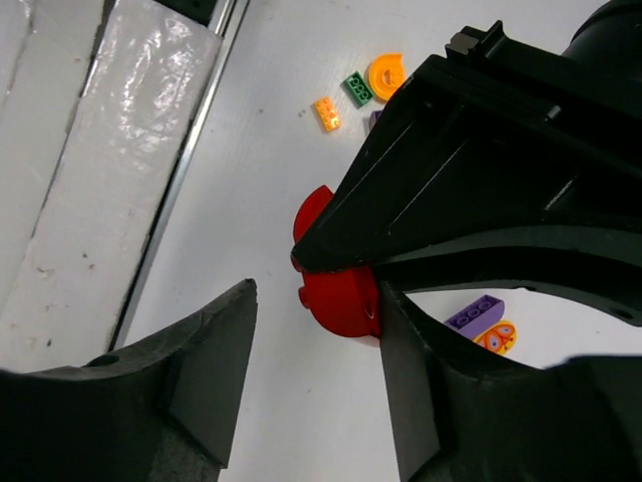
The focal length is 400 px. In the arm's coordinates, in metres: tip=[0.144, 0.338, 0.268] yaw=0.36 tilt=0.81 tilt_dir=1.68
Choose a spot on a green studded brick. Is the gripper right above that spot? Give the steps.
Green studded brick: at (358, 87)
Going straight down, the gripper lands at: (315, 287)
Error right in the image ≈ 0.099 m
Error up in the image ≈ 0.149 m
Image right, in the arm's axes = (cos(yaw), sin(yaw)) = (cos(0.36), sin(0.36)) = (0.936, 0.352)
Image up, in the arm's axes = (-sin(yaw), cos(yaw)) = (-0.352, 0.936)
Move = error right × image right + error up × image up = 0.099 × (0.936, 0.352) + 0.149 × (-0.352, 0.936) = (0.040, 0.174) m
Goal = tip + move = (0.144, 0.338) + (0.040, 0.174) = (0.184, 0.512) m
Distance to move = √(0.040² + 0.174²) = 0.179 m
Lined up (within 0.02 m)? 0.179 ≥ 0.02, so no
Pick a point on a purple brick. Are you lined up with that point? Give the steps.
Purple brick: at (473, 316)
Going straight down, the gripper lands at: (315, 287)
Error right in the image ≈ 0.231 m
Error up in the image ≈ -0.096 m
Image right, in the arm's axes = (cos(yaw), sin(yaw)) = (cos(0.36), sin(0.36)) = (0.936, 0.352)
Image up, in the arm's axes = (-sin(yaw), cos(yaw)) = (-0.352, 0.936)
Move = error right × image right + error up × image up = 0.231 × (0.936, 0.352) + (-0.096) × (-0.352, 0.936) = (0.250, -0.009) m
Goal = tip + move = (0.144, 0.338) + (0.250, -0.009) = (0.394, 0.329) m
Distance to move = √(0.250² + (-0.009)²) = 0.250 m
Lined up (within 0.02 m)? 0.250 ≥ 0.02, so no
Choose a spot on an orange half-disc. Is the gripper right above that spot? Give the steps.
Orange half-disc: at (383, 75)
Going straight down, the gripper lands at: (315, 287)
Error right in the image ≈ 0.126 m
Error up in the image ≈ 0.163 m
Image right, in the arm's axes = (cos(yaw), sin(yaw)) = (cos(0.36), sin(0.36)) = (0.936, 0.352)
Image up, in the arm's axes = (-sin(yaw), cos(yaw)) = (-0.352, 0.936)
Move = error right × image right + error up × image up = 0.126 × (0.936, 0.352) + 0.163 × (-0.352, 0.936) = (0.061, 0.197) m
Goal = tip + move = (0.144, 0.338) + (0.061, 0.197) = (0.205, 0.535) m
Distance to move = √(0.061² + 0.197²) = 0.206 m
Lined up (within 0.02 m)? 0.206 ≥ 0.02, so no
